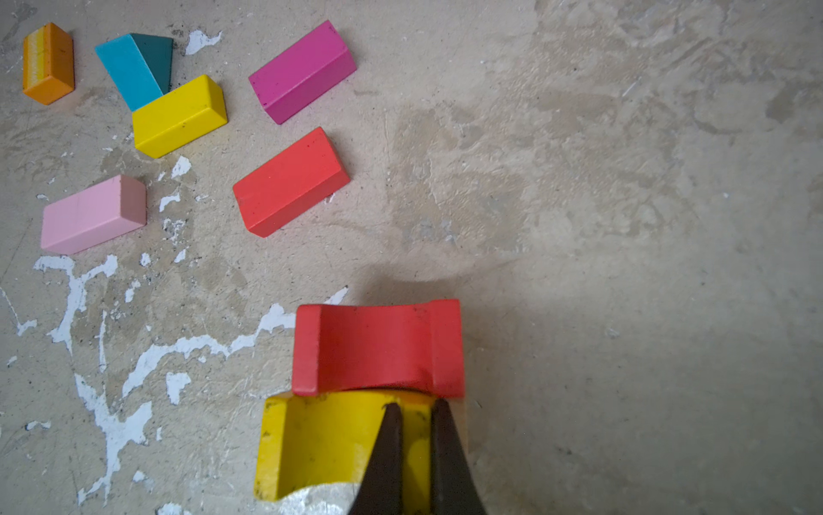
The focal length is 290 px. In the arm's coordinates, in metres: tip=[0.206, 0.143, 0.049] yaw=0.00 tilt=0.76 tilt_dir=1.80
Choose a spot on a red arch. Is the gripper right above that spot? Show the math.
Red arch: at (378, 348)
Going straight down, the gripper lands at: (426, 397)
Offset right in the picture ≈ -0.013 m
Offset up in the picture ≈ 0.021 m
Picture right, in the arm's axes = (cos(yaw), sin(yaw)) = (cos(0.00), sin(0.00)) = (1.000, 0.000)
Picture up, in the arm's axes = (-sin(yaw), cos(yaw)) = (0.000, 1.000)
Move = offset right · picture right + offset up · picture up = -0.013 · (1.000, 0.000) + 0.021 · (0.000, 1.000) = (-0.013, 0.021) m
Goal = tip + move = (0.206, 0.143) + (-0.013, 0.021) = (0.193, 0.164) m
Distance to move = √((-0.013)² + 0.021²) = 0.025 m
Lined up (within 0.02 m)? 0.025 ≥ 0.02, so no
